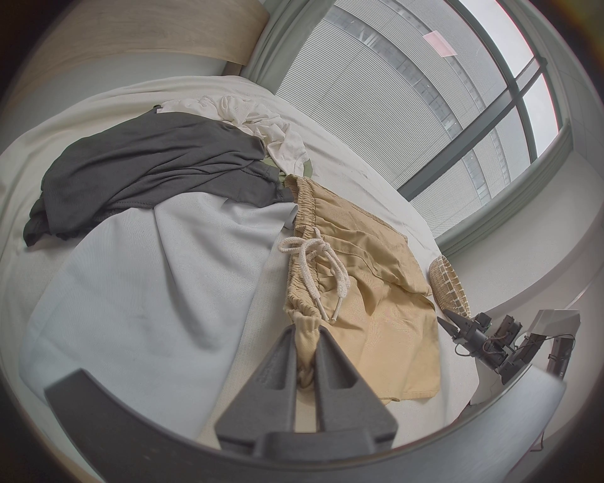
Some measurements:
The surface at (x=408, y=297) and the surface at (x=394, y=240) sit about 14.9 cm from each other.
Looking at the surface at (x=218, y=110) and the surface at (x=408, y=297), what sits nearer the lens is the surface at (x=218, y=110).
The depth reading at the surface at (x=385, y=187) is 89.4 cm.
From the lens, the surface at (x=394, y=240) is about 38.2 cm away.
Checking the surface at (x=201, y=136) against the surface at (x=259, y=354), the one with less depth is the surface at (x=259, y=354).
